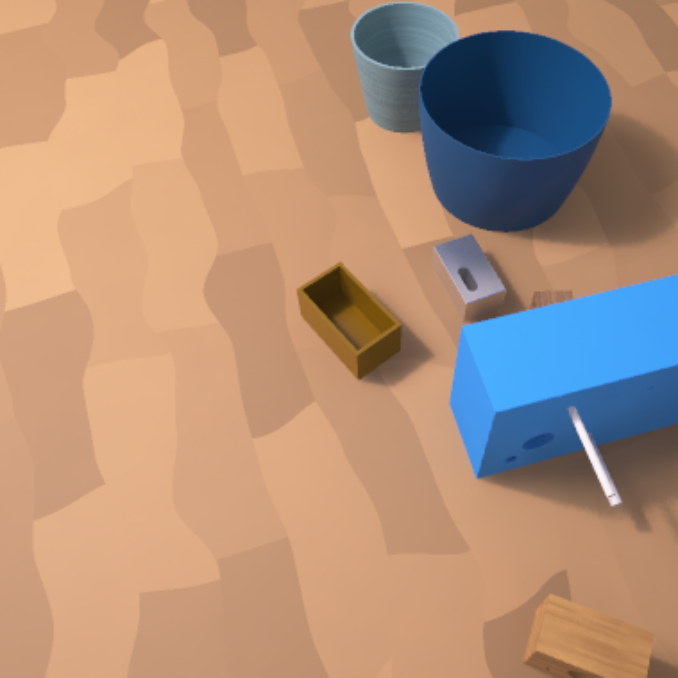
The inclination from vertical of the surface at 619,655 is 90°.
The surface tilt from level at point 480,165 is 87°.
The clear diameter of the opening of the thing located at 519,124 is 0.16 m.
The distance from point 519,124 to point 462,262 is 0.20 m.
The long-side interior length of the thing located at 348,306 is 0.07 m.
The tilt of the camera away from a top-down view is 31°.
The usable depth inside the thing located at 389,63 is 0.08 m.
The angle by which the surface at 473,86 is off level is 81°.
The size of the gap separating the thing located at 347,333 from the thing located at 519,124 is 0.12 m.
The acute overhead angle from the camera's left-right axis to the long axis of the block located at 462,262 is 69°.
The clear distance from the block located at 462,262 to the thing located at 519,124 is 0.02 m.
